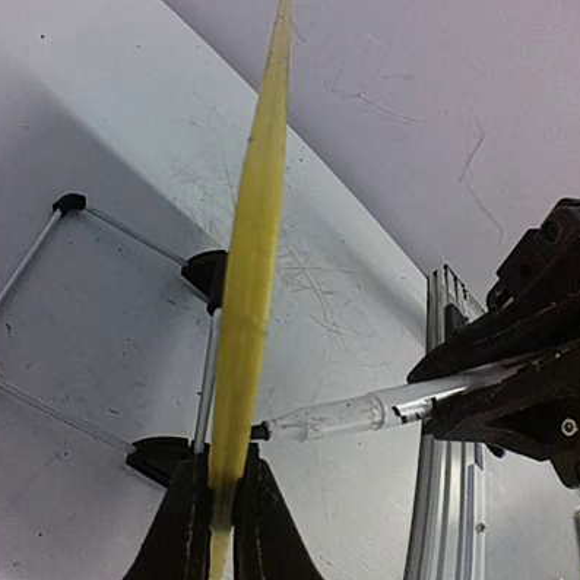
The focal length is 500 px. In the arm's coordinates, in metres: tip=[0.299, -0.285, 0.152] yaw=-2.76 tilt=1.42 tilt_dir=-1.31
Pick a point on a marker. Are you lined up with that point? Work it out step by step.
Marker: pixel (357, 415)
Spot straight below the gripper: (11, 566)
Error right in the picture ≈ 0.025 m
Error up in the picture ≈ 0.016 m
Picture right, in the arm's axes = (cos(yaw), sin(yaw)) = (cos(-2.76), sin(-2.76)) = (-0.928, -0.372)
Picture up, in the arm's axes = (-sin(yaw), cos(yaw)) = (0.372, -0.928)
Move = error right × picture right + error up × picture up = 0.025 × (-0.928, -0.372) + 0.016 × (0.372, -0.928) = (-0.017, -0.024) m
Goal = tip + move = (0.299, -0.285) + (-0.017, -0.024) = (0.282, -0.309) m
Distance to move = √((-0.017)² + (-0.024)²) = 0.029 m
Lined up (within 0.02 m)? 0.029 ≥ 0.02, so no
